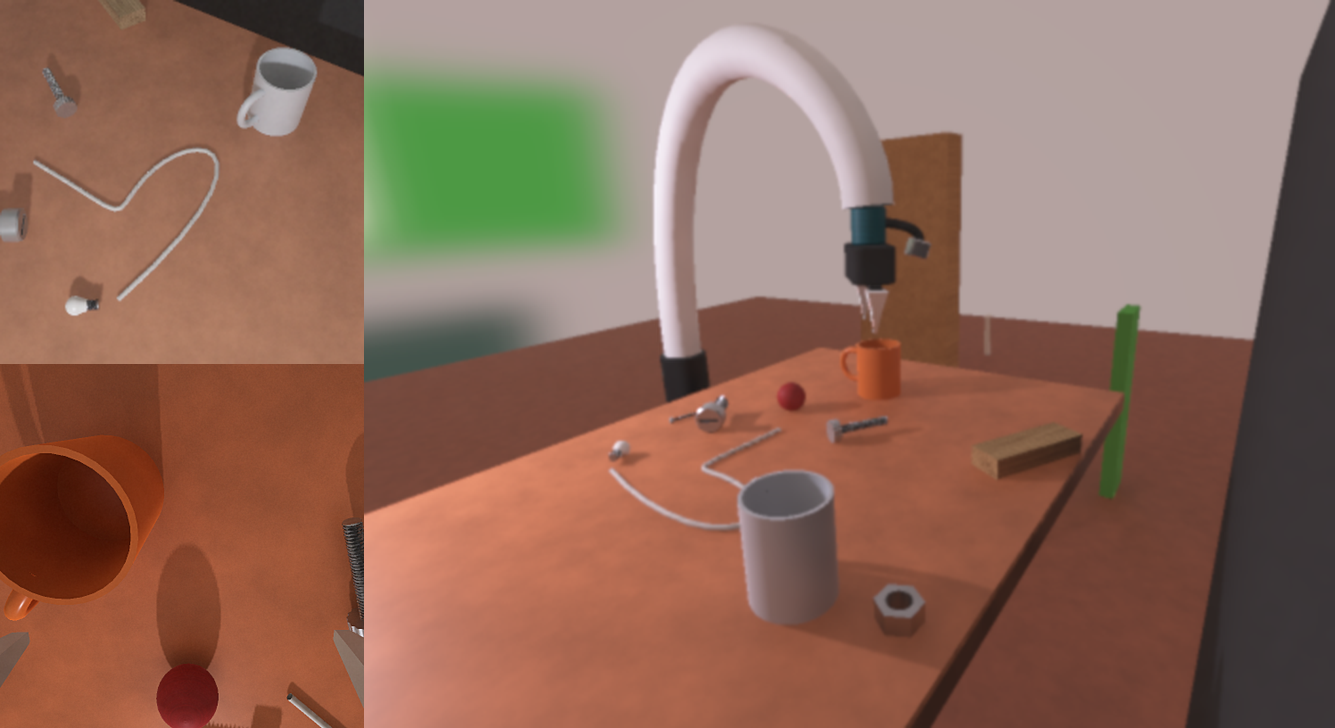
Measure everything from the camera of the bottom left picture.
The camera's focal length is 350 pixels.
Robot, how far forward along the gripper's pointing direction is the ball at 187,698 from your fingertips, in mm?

87 millimeters

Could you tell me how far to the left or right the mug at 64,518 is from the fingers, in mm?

81 millimeters left

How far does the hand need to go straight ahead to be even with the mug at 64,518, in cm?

11 centimeters

